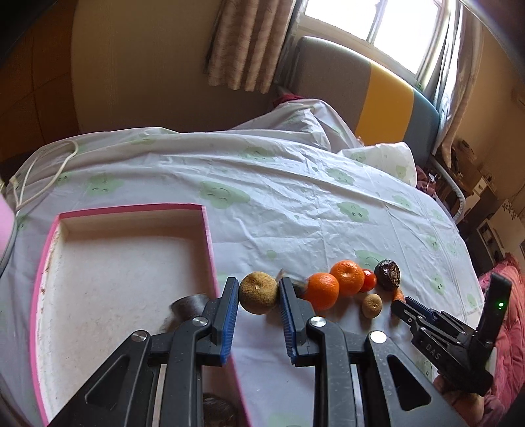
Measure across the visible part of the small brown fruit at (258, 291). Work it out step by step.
Actual size ≈ 2.6 cm
Endpoints: (258, 271), (258, 314)
Size in the image = 314 - 271 = 43 px
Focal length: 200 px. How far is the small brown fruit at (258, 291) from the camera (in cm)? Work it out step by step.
Depth = focal length * actual size / size in the image = 200 * 2.6 / 43 = 12.1 cm
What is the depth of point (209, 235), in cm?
18.2
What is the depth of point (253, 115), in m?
1.028
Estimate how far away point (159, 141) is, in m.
0.289
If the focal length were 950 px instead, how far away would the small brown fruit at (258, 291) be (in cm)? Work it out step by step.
Depth = focal length * actual size / size in the image = 950 * 2.6 / 43 = 57.4 cm
